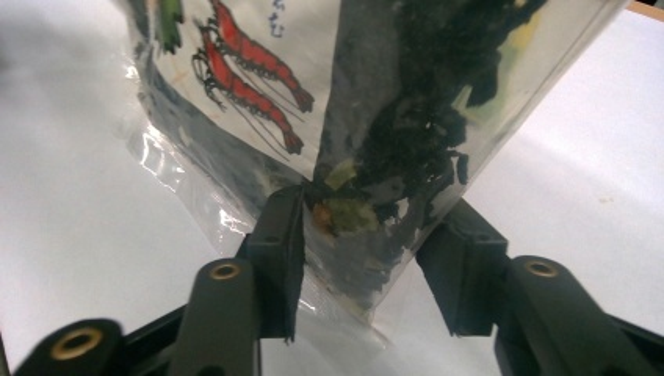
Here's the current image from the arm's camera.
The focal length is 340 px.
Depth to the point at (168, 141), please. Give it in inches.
Around 7.7 inches.
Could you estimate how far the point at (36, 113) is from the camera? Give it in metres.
Looks like 0.212 metres.
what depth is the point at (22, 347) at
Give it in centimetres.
Approximately 13.1 centimetres.
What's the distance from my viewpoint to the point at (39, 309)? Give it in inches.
5.5 inches or so.
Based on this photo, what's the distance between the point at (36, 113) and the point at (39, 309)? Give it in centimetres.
Somewhere around 13.8 centimetres.
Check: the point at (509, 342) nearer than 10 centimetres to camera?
Yes.
